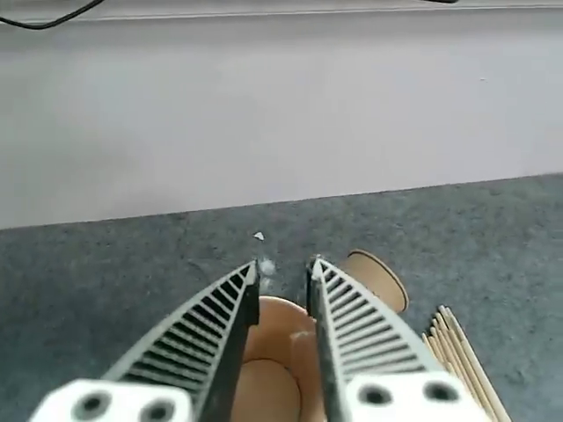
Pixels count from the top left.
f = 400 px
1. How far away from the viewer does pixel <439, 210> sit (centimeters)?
50.0 centimeters
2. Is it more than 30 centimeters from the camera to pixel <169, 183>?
yes
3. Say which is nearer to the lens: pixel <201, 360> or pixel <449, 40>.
pixel <201, 360>
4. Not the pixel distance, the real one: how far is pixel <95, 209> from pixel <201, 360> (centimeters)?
41.7 centimeters
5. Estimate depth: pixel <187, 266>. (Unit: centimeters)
43.6 centimeters
